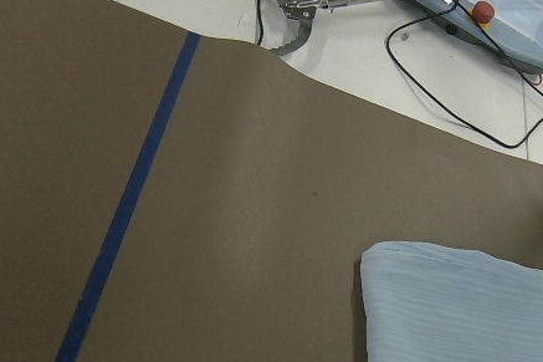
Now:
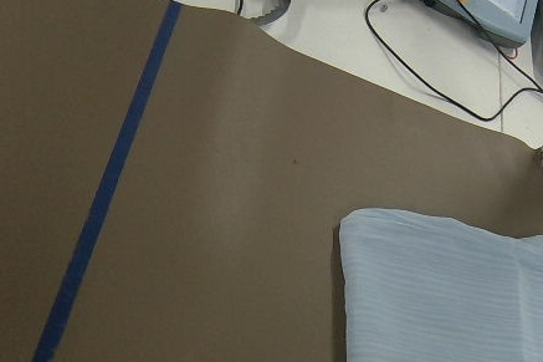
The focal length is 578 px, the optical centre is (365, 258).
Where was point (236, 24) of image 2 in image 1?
[256, 54]
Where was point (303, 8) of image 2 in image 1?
[324, 37]
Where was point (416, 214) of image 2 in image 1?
[441, 247]
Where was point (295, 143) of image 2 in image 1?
[314, 175]
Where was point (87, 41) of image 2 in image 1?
[104, 74]
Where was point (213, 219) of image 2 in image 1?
[228, 254]
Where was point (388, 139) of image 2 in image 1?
[410, 169]
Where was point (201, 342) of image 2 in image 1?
out of view
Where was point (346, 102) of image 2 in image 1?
[366, 132]
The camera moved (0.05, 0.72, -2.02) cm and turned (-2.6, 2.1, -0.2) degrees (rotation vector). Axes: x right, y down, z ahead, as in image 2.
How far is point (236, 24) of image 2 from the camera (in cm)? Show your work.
Same point in image 1: (256, 54)
Lens distortion: small
Without the rotation = (256, 54) rotated by (2.6, -2.1, 0.2) degrees = (233, 22)
Shift in x = 233 - 236 = -3 px, too small to triangulate
Estimated depth: about 49.0 cm
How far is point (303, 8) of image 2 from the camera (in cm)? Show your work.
Same point in image 1: (324, 37)
Lens distortion: small
Without the rotation = (324, 37) rotated by (2.6, -2.1, 0.2) degrees = (303, 5)
Shift in y = 5 - 8 = -3 px, too small to triangulate
Estimated depth: about 69.0 cm
